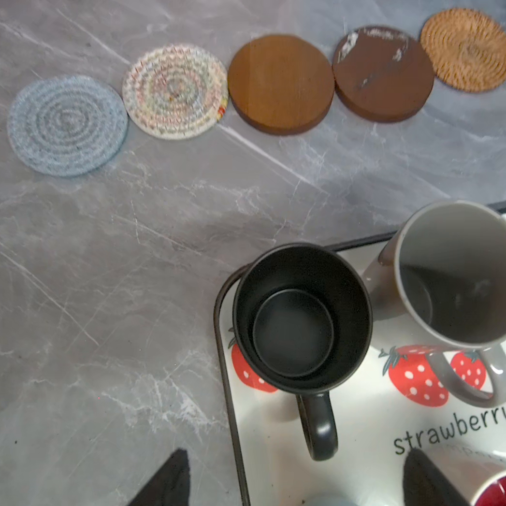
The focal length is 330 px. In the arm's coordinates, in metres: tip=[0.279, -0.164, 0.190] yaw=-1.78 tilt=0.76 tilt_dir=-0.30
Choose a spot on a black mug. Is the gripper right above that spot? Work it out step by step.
Black mug: pixel (301, 305)
Going straight down, the gripper lands at: (277, 419)
Error right in the image: about 0.019 m
Error up in the image: about 0.085 m
Image right, in the arm's axes = (cos(yaw), sin(yaw)) = (cos(-1.78), sin(-1.78)) = (-0.208, -0.978)
Image up, in the arm's axes = (-sin(yaw), cos(yaw)) = (0.978, -0.208)
Move = error right * image right + error up * image up = 0.019 * (-0.208, -0.978) + 0.085 * (0.978, -0.208) = (0.079, -0.036) m
Target = tip + move = (0.279, -0.164) + (0.079, -0.036) = (0.358, -0.200) m
Length of the move = sqrt(0.079^2 + (-0.036)^2) = 0.087 m
Lined up (within 0.02 m)? 0.087 >= 0.02, so no
